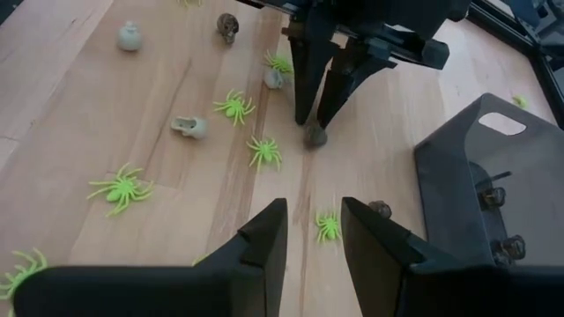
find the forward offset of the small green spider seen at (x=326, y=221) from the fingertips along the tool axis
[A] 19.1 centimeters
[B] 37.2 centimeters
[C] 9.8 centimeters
[C] 9.8 centimeters
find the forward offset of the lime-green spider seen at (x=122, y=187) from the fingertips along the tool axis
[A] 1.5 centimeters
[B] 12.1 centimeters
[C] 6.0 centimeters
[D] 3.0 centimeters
[C] 6.0 centimeters
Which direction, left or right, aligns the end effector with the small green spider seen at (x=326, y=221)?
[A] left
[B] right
[B] right
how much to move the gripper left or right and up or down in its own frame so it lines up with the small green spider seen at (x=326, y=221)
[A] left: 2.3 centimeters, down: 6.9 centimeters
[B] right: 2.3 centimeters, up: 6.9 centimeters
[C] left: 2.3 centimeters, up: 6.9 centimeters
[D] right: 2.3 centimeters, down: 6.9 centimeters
[D] right: 2.3 centimeters, down: 6.9 centimeters
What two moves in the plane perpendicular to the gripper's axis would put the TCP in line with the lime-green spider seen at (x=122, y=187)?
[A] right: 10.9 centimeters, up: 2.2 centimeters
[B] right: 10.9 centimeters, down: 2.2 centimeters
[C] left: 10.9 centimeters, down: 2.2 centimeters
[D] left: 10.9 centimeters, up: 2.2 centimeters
[C] left: 10.9 centimeters, down: 2.2 centimeters
